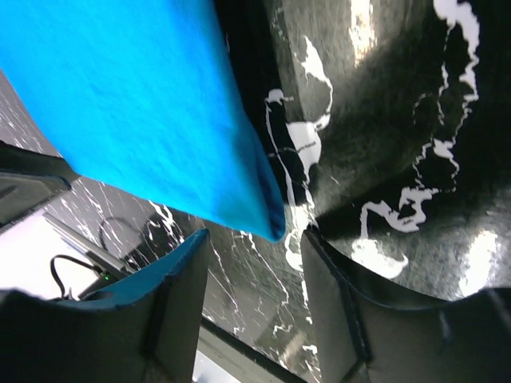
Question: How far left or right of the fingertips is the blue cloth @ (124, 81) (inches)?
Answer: left by 2.3 inches

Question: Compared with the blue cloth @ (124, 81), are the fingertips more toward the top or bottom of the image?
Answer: bottom

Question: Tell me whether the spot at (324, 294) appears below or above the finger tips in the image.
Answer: below

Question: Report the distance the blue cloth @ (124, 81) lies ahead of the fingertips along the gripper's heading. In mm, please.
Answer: 46 millimeters

